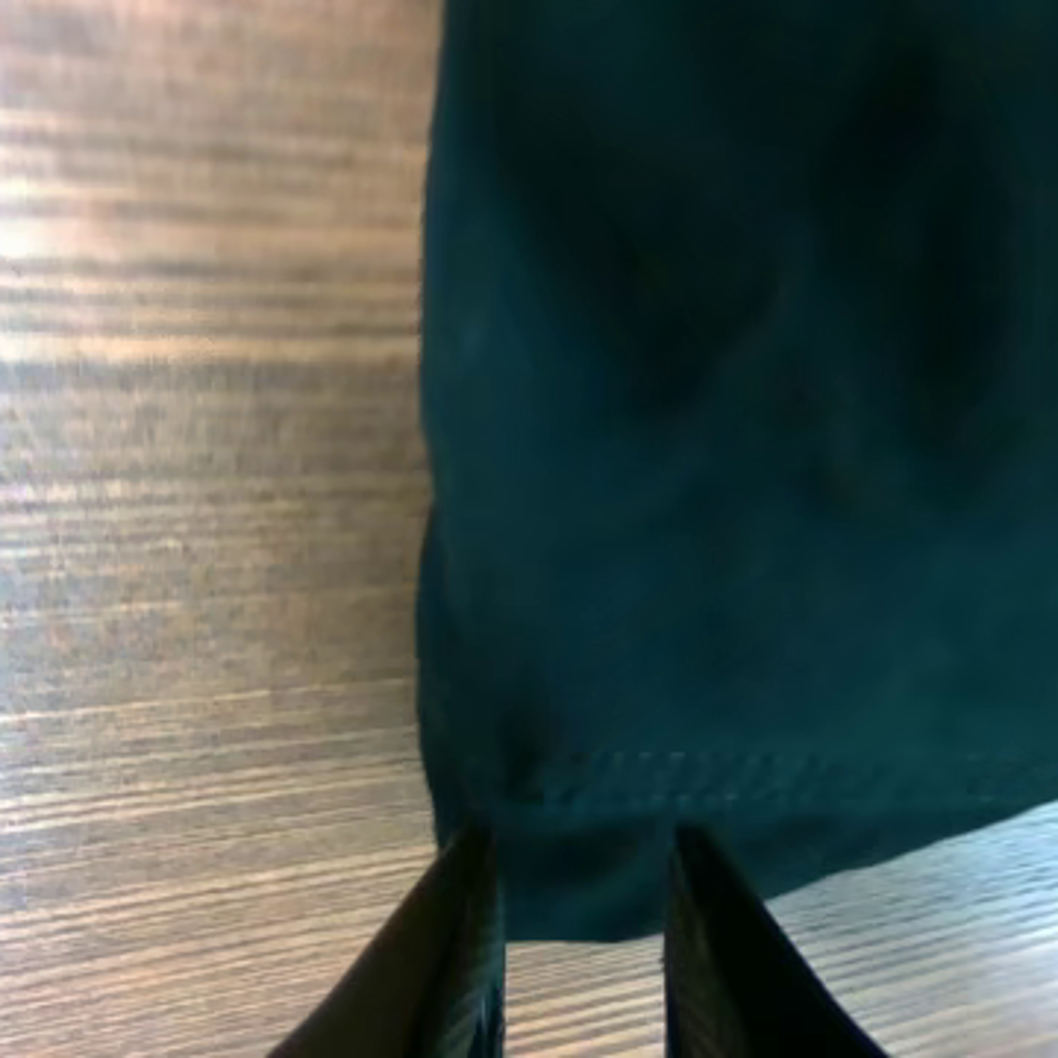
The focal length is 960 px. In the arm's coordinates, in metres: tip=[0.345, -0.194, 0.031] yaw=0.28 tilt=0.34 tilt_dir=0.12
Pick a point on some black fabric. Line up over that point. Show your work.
Black fabric: at (980, 368)
Going straight down, the gripper lands at: (487, 643)
Offset right in the picture ≈ 0.072 m
Offset up in the picture ≈ 0.031 m
Picture right, in the arm's axes = (cos(yaw), sin(yaw)) = (cos(0.28), sin(0.28)) = (0.961, 0.276)
Picture up, in the arm's axes = (-sin(yaw), cos(yaw)) = (-0.276, 0.961)
Move = offset right * picture right + offset up * picture up = 0.072 * (0.961, 0.276) + 0.031 * (-0.276, 0.961) = (0.061, 0.050) m
New position = tip + move = (0.345, -0.194) + (0.061, 0.050) = (0.406, -0.144) m
Length of the move = sqrt(0.061^2 + 0.050^2) = 0.079 m
Lined up before moving (within 0.02 m)? 0.079 >= 0.02, so no
